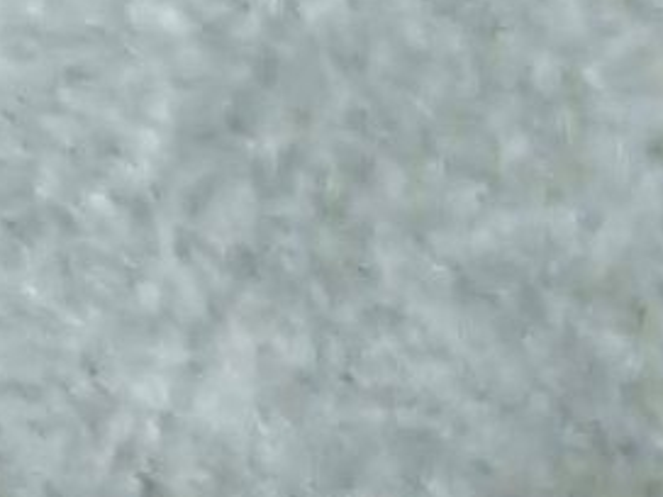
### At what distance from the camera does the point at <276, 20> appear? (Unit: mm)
164

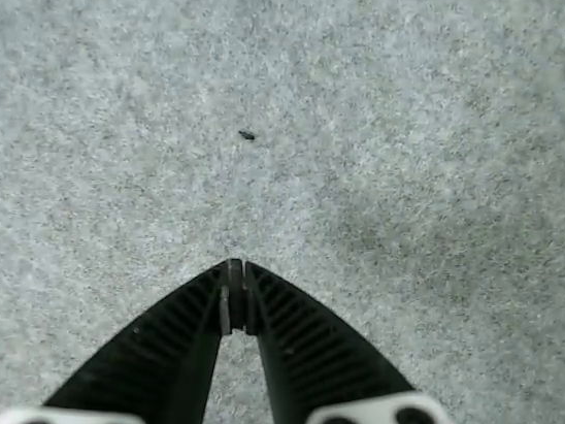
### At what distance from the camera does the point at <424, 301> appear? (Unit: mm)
192

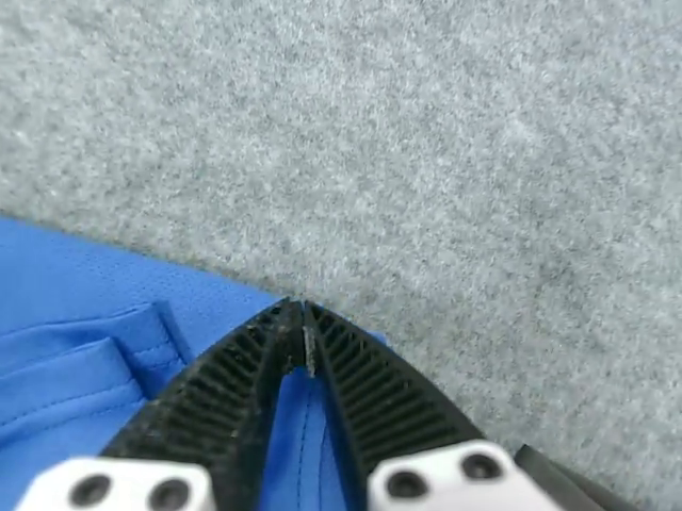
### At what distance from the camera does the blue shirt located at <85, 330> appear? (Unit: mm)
137

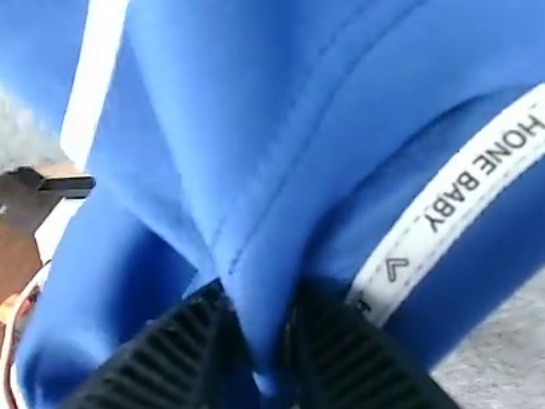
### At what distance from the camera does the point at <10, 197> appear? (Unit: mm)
236

